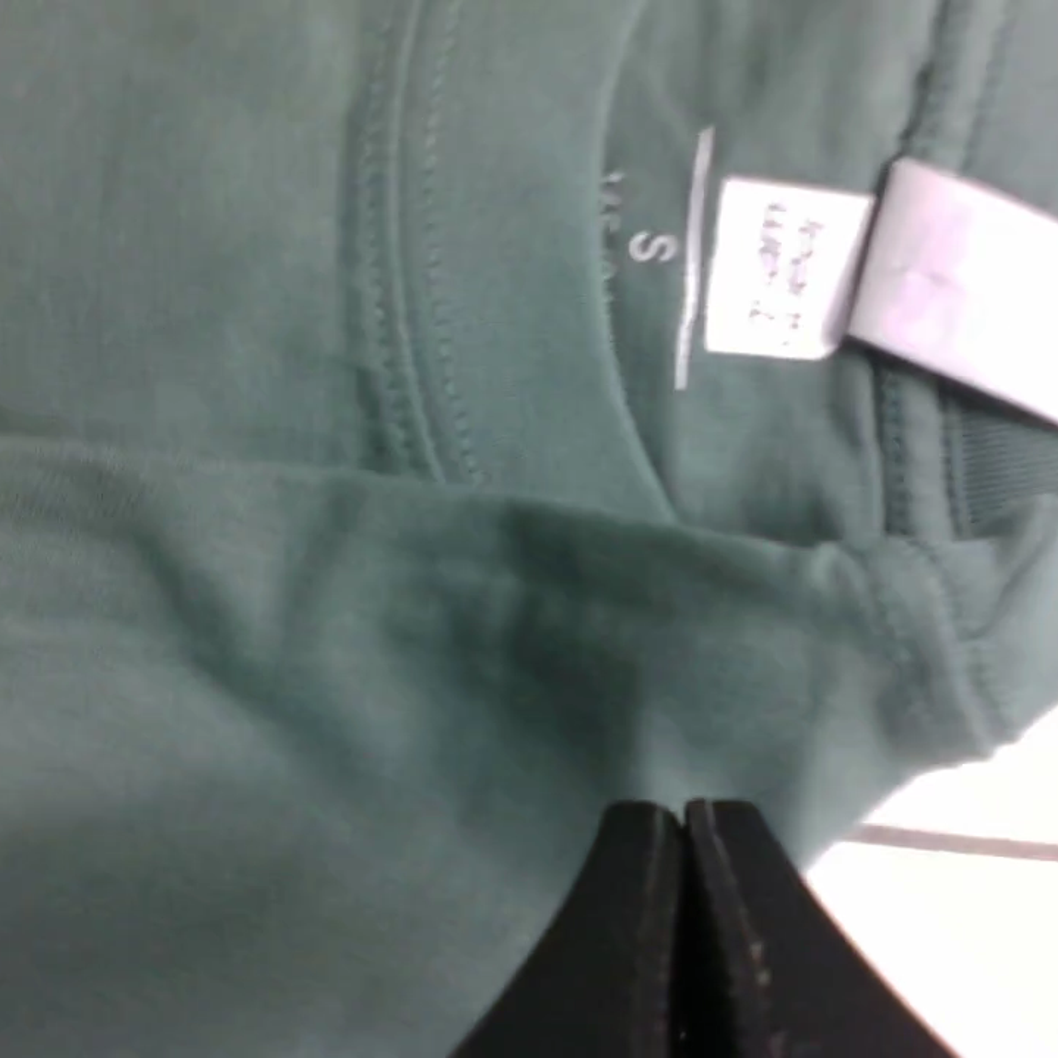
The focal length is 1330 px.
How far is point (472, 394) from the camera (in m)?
0.154
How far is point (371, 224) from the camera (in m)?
0.150
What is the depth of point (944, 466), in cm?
17.2
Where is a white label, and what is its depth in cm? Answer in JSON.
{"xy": [789, 229], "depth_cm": 16.3}
